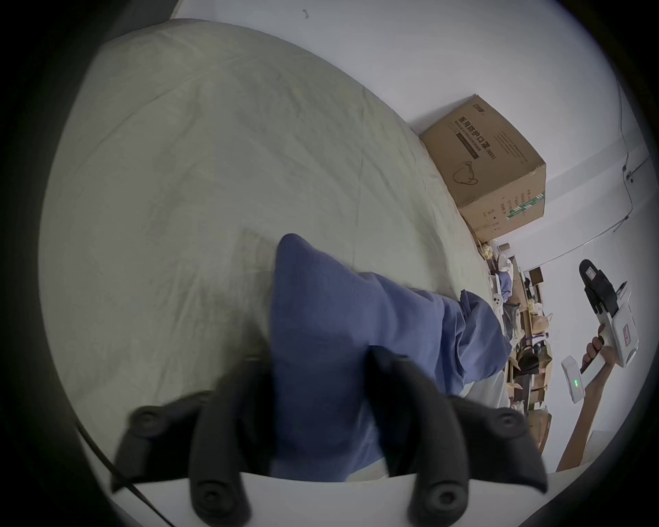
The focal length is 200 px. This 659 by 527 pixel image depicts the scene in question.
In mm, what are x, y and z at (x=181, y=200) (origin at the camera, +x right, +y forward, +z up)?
(-93, 95, 40)

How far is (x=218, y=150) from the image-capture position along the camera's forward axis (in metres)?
0.12

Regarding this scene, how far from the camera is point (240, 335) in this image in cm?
9.5

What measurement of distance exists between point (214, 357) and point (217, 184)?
0.363 feet

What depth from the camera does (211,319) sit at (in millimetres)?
89

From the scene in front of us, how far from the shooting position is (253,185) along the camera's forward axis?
0.432 feet

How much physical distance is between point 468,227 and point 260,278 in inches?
37.89

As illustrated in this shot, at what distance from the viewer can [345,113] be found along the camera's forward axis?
0.30m

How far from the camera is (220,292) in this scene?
96 mm

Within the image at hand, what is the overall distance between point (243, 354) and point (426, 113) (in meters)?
1.31

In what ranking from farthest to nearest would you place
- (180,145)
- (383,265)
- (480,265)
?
1. (480,265)
2. (383,265)
3. (180,145)

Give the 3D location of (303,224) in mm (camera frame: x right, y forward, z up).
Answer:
(-21, 150, 31)

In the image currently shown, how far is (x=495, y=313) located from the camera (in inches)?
25.17

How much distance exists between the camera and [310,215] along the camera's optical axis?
157 millimetres

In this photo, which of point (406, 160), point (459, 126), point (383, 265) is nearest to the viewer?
point (383, 265)

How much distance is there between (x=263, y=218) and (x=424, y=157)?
2.574 feet

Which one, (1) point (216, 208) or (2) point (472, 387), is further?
(2) point (472, 387)

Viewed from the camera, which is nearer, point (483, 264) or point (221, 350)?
point (221, 350)

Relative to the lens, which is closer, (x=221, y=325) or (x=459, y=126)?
(x=221, y=325)

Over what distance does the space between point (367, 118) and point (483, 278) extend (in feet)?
2.30

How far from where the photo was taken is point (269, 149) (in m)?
0.15

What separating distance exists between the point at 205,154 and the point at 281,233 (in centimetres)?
8.9

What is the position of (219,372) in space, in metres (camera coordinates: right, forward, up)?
(-0.058, 0.081, -0.057)
